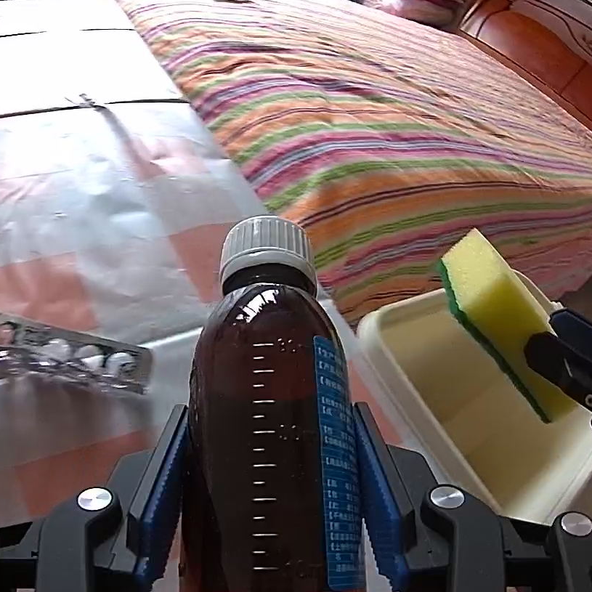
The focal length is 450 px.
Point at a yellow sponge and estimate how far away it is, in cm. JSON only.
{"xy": [495, 307], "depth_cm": 16.9}
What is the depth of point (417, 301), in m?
0.274
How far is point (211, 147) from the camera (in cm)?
34.8
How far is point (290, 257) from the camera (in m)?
0.133
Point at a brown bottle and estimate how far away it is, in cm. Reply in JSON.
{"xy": [272, 543], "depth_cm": 7.9}
